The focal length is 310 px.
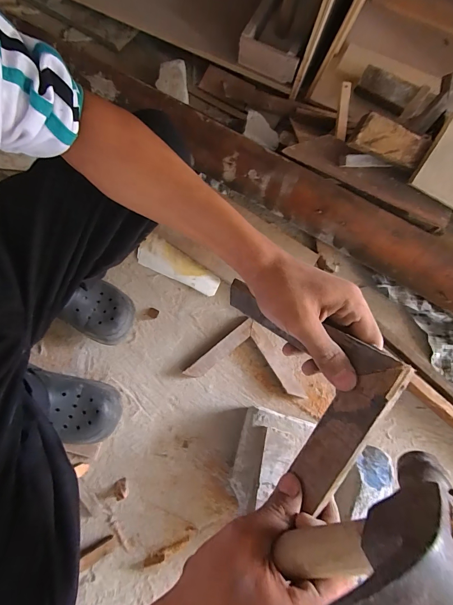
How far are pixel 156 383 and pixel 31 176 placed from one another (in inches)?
18.11

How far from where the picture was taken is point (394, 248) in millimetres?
711

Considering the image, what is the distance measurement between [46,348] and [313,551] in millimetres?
637

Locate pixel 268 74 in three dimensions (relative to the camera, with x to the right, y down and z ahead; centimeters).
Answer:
(10.2, -56.3, 72.6)

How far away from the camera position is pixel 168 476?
2.157ft

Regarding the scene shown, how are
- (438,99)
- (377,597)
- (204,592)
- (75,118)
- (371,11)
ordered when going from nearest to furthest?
(377,597), (204,592), (75,118), (438,99), (371,11)

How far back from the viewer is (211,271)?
2.360 feet

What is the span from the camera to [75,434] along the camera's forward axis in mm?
590

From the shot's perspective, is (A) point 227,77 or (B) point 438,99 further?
(A) point 227,77

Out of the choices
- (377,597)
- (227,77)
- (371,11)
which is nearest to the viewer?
(377,597)

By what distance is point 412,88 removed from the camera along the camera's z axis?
2.496ft

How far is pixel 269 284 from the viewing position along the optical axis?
0.874 feet

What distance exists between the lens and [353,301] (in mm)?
261

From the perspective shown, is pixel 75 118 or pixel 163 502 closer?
pixel 75 118

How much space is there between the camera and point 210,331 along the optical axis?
709mm

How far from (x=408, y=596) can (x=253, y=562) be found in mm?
99

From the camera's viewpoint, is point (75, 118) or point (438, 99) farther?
point (438, 99)

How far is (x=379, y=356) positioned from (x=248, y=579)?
6.61 inches

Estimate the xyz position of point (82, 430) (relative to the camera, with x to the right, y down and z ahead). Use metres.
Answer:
(-0.270, 0.233, 0.588)

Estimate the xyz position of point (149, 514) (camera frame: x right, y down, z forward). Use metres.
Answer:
(-0.153, 0.406, 0.645)

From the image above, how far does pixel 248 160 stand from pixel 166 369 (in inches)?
19.88

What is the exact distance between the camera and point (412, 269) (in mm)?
721

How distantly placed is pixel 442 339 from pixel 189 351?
1.841 ft
